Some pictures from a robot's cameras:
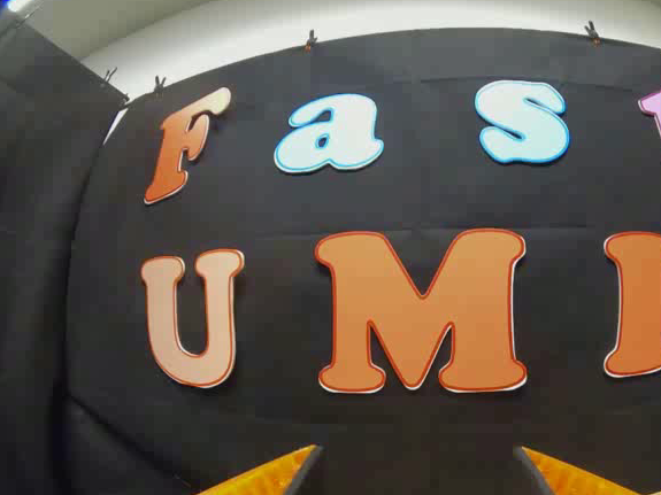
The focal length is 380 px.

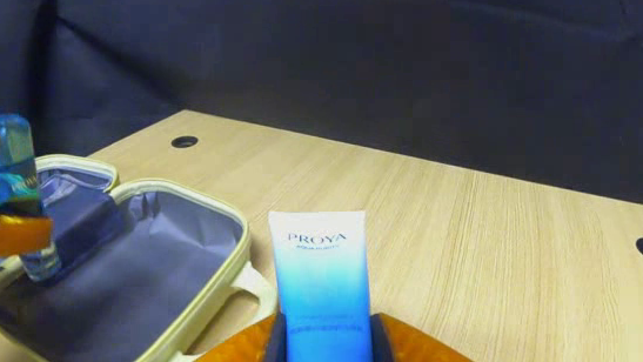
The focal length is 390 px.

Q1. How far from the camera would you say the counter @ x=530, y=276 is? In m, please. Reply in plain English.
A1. Depth: 0.396 m.

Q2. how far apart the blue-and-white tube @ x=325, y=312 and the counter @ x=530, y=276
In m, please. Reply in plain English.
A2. Approximately 0.371 m.

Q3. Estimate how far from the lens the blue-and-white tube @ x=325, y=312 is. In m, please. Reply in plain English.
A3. It's roughly 0.136 m from the lens.

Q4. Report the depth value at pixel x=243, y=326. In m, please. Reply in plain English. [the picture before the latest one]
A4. Roughly 0.696 m from the viewpoint.

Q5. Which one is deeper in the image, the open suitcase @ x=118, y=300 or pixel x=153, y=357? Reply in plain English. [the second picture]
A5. Farther: the open suitcase @ x=118, y=300

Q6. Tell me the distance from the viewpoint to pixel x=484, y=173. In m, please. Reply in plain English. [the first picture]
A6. Maybe 0.652 m.

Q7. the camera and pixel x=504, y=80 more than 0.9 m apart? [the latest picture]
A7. no

